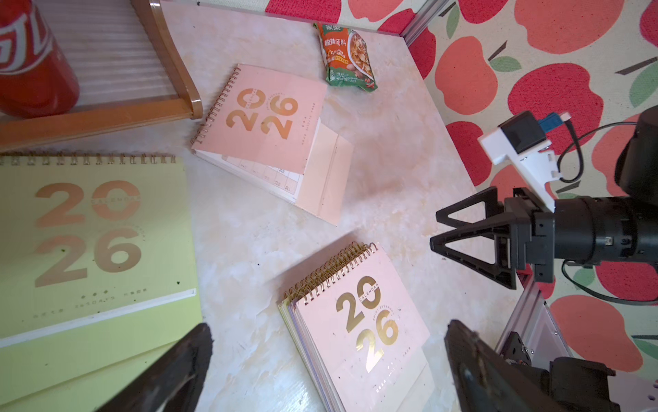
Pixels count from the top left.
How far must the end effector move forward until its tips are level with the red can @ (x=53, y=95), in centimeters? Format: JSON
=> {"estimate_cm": 15.3}
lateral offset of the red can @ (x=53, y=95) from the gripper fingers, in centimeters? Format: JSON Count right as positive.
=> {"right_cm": -23.4}
